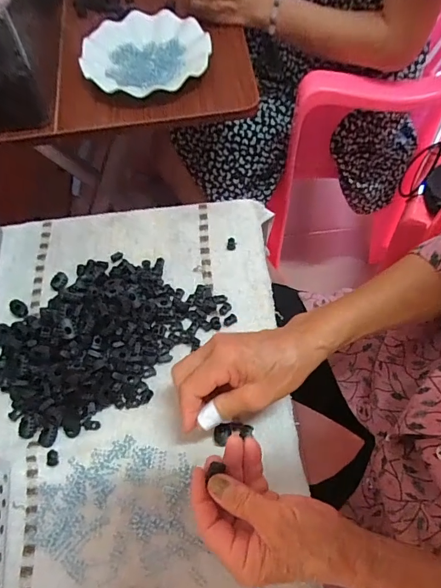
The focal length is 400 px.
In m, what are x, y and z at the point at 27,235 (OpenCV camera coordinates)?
(-0.243, -0.066, 0.541)

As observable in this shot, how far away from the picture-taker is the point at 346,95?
669mm

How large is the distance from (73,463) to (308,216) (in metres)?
0.89

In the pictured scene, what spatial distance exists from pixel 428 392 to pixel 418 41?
573 millimetres

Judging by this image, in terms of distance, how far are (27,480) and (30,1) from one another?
2.121 ft

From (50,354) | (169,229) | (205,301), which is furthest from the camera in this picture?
(169,229)

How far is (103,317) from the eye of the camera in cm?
42.5

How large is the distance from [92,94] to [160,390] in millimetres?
450

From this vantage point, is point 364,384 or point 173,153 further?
point 173,153

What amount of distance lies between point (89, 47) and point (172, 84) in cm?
14.5

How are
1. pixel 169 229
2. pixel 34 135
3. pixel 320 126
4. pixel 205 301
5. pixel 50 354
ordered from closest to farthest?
1. pixel 50 354
2. pixel 205 301
3. pixel 169 229
4. pixel 34 135
5. pixel 320 126

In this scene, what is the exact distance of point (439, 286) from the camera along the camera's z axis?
373 millimetres

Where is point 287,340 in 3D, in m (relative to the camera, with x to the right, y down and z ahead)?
(0.056, 0.042, 0.328)

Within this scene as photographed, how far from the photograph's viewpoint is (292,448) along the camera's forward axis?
1.224 feet

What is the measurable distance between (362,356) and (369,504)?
174mm

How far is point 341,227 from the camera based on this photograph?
3.741 ft

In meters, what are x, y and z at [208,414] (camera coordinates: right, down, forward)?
(-0.010, 0.108, 0.339)

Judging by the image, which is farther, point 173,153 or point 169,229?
point 173,153

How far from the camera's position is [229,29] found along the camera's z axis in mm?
709

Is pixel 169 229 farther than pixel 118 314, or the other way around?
pixel 169 229

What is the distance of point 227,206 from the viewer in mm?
550

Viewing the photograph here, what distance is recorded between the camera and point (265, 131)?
79.0 cm

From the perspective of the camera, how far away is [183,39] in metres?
0.68
